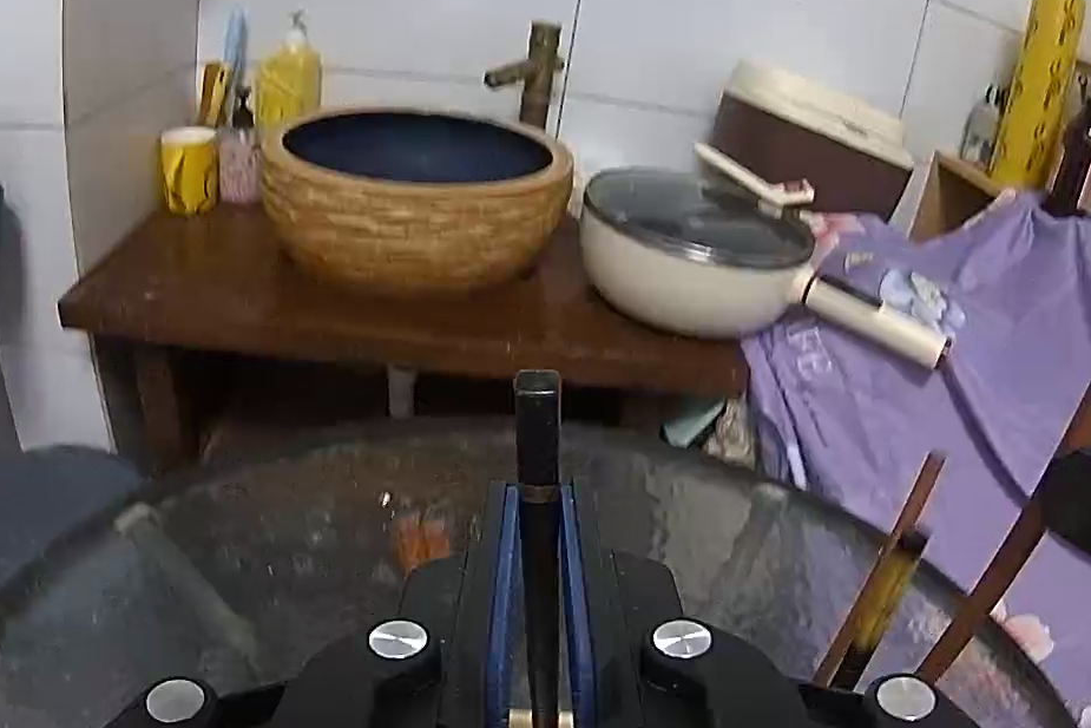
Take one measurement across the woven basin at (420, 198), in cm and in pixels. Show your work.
True size ~ 34.7 cm
Opposite edges: (261, 203), (566, 203)
Apparent size = 566 - 261 = 305 px
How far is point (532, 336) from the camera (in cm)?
77.6
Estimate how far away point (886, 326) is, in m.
0.73
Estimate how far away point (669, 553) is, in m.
0.52
